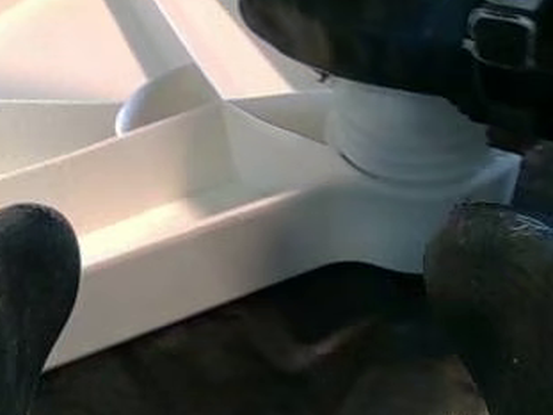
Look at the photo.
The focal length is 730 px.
Q: Say the depth of pixel <550, 348>. In millimetres, please. Roughly is fine. Say it as you would aloud.
A: seventy-eight millimetres
Q: For this image, determine the depth of pixel <518, 118>. In millimetres, please. Roughly is fine. Say it as you would aloud.
A: one hundred fifty-seven millimetres
Q: What's the camera depth reading for the corner socket at <416, 139>, in millimetres? Roughly is fine. Say it as you would aloud.
A: one hundred ninety millimetres
Q: Work out how far the corner socket at <416, 139> is from pixel <164, 219>. In millimetres, please. Roughly is fine. Say it as you would aloud.
A: seventy-nine millimetres
